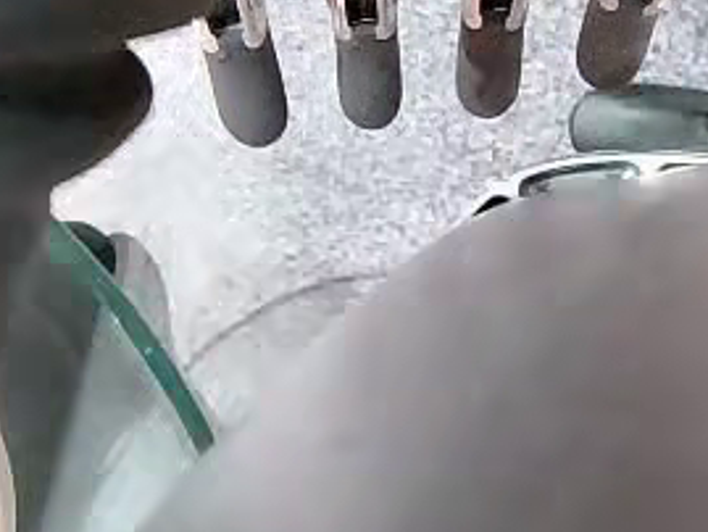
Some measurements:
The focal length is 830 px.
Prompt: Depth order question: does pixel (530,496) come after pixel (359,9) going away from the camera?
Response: no

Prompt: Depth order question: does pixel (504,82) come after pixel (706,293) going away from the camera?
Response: yes

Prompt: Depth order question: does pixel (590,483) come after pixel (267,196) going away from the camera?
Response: no

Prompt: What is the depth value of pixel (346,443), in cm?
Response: 12.2 cm

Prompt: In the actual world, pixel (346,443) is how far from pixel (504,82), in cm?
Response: 7.8 cm

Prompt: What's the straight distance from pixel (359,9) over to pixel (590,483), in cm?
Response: 9.2 cm

